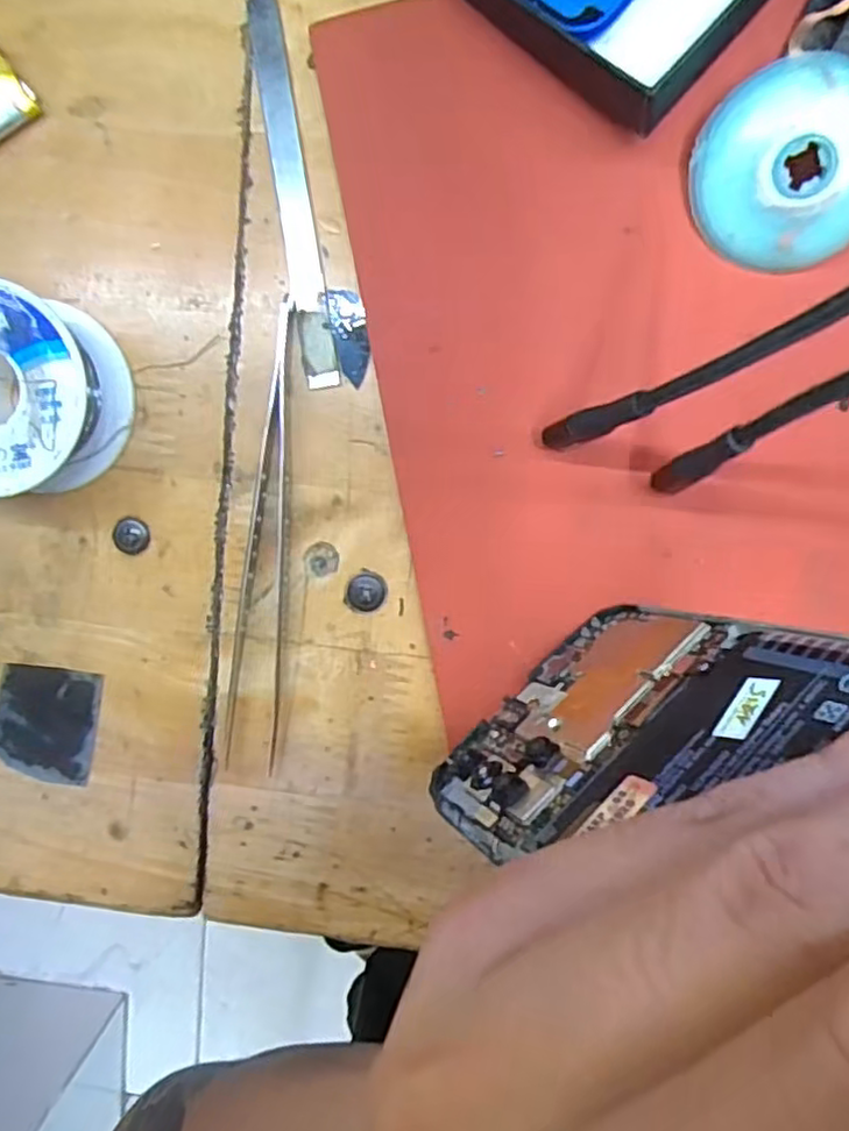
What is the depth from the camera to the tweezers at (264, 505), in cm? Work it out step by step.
Edge pixels: (285, 299), (226, 764)
Real span across the line of sight ≈ 13.3 cm
Span in the image = √((285 − 226)² + (764 − 299)²) = 469 px
Focal length ≈ 750 px
Depth = focal length × real span / span in the image = 750 × 13.3 / 469 = 21.3 cm
